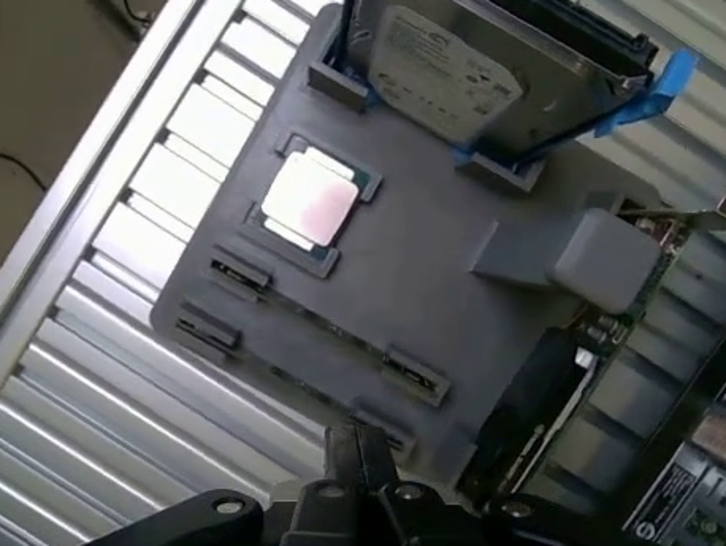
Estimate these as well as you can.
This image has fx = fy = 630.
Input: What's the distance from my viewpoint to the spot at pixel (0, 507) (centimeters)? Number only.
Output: 34.8
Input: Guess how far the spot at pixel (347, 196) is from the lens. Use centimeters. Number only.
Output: 33.1
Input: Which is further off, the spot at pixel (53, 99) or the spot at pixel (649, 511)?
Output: spot at pixel (53, 99)
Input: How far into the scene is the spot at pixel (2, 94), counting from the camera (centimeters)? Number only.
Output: 114.5
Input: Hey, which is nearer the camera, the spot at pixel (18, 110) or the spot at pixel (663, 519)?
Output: spot at pixel (663, 519)
